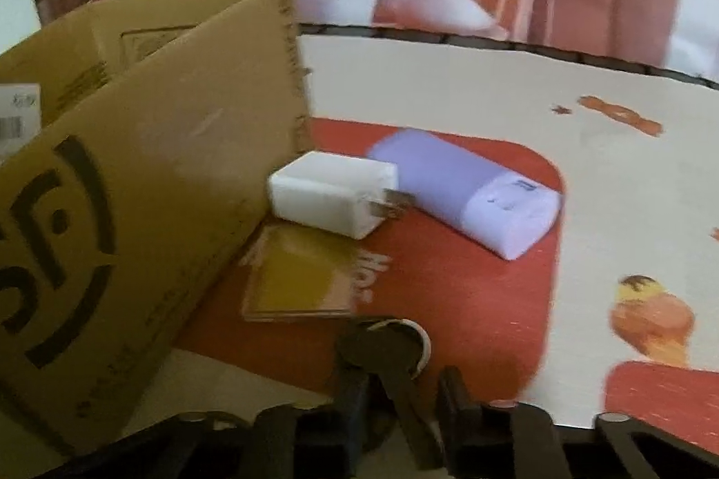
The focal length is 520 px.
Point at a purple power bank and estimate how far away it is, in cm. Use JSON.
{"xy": [470, 190], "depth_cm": 22.0}
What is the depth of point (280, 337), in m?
0.19
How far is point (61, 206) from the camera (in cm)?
12.1
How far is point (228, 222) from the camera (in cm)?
20.6
